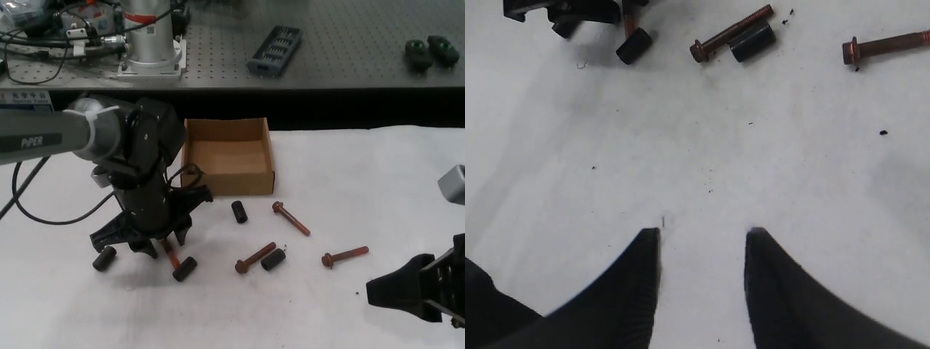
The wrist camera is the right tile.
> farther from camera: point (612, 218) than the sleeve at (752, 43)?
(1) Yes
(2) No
(1)
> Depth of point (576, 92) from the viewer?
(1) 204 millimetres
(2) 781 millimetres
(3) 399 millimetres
(3)
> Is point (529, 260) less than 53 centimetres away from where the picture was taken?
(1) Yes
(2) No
(1)
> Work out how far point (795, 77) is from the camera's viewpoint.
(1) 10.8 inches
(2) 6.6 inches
(1)
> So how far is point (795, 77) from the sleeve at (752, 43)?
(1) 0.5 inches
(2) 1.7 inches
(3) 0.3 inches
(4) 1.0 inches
(2)
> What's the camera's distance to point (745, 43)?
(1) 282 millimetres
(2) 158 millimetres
(1)
